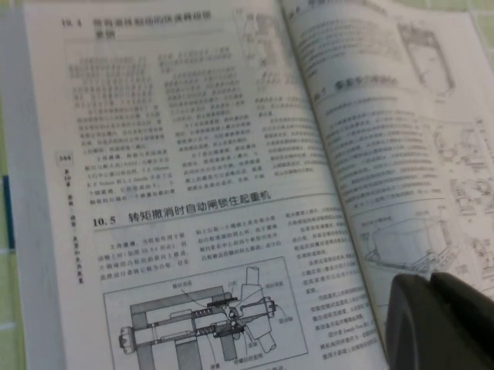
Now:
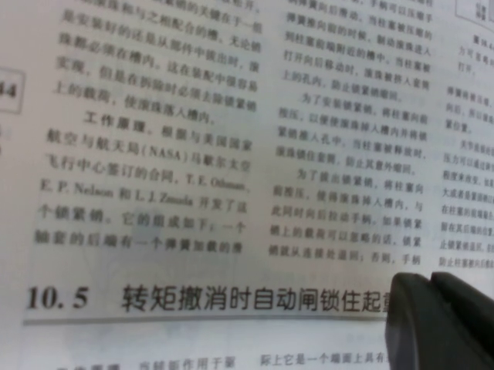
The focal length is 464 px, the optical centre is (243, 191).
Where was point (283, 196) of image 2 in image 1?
[189, 166]
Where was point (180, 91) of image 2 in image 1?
[130, 138]
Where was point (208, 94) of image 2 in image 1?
[143, 136]
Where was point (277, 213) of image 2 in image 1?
[188, 174]
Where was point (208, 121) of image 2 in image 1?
[146, 146]
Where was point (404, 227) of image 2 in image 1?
[256, 164]
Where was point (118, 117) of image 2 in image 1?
[108, 156]
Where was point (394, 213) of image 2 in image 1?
[249, 159]
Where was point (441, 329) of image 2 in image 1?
on the gripper
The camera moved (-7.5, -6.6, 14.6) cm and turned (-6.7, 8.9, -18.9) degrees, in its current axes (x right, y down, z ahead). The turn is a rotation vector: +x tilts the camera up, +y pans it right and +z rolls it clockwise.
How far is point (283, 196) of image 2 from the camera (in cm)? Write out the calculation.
In image 1: (189, 166)
Lens distortion: small
Without the rotation = (189, 166) rotated by (6.7, -8.9, 18.9) degrees = (135, 81)
Parallax in x = 135 - 283 = -148 px
Pixels from centre = 135 - 243 = -108 px
Depth = (focal length * move right - pixels from centre * move ahead) / parallax = (464 * (-7.5) - (-108) * 14.6) / (-148) = (-3480 - (-1576.8)) / (-148) = -1903.2 / (-148) = 12.9 cm
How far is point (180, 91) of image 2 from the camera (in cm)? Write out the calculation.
In image 1: (130, 138)
Lens distortion: small
Without the rotation = (130, 138) rotated by (6.7, -8.9, 18.9) degrees = (82, 30)
Parallax in x = 82 - 180 = -98 px
Pixels from centre = 82 - 243 = -161 px
Depth = (focal length * move right - pixels from centre * move ahead) / parallax = (464 * (-7.5) - (-161) * 14.6) / (-98) = (-3480 - (-2350.6)) / (-98) = -1129.4 / (-98) = 11.5 cm
